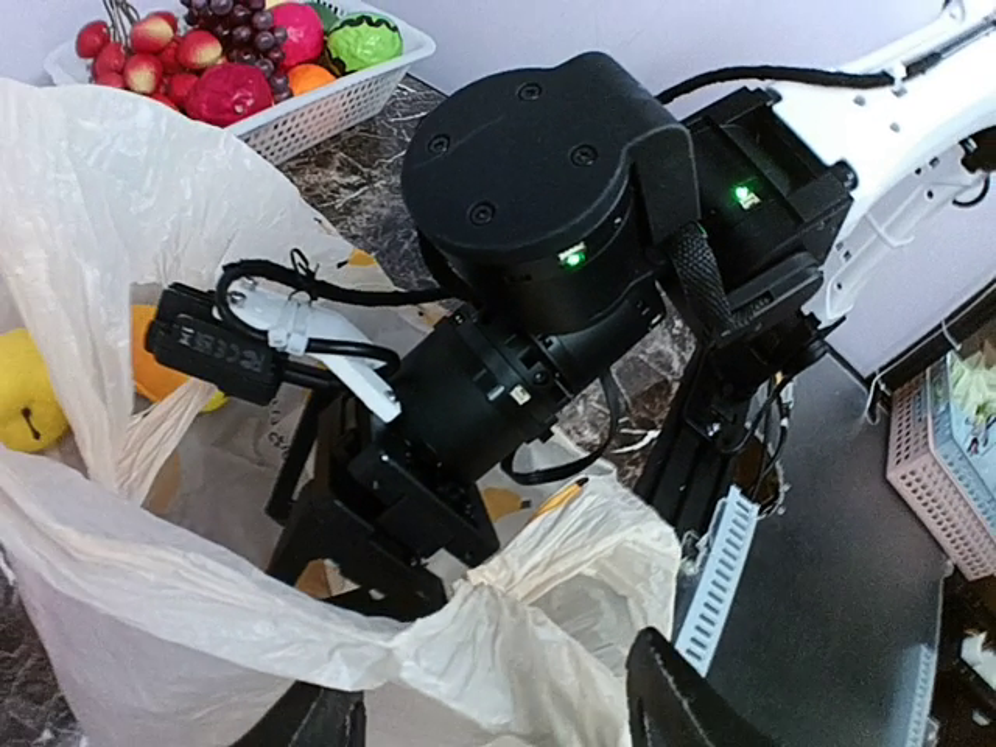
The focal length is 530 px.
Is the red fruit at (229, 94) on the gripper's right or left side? left
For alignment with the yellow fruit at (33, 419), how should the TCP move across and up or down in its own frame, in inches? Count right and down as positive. (-11.3, 1.6)
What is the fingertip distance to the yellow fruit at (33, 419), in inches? 12.9
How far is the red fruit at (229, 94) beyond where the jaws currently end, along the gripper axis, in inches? 13.3
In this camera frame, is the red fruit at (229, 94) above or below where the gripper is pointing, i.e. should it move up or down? up
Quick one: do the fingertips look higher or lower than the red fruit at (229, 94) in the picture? lower
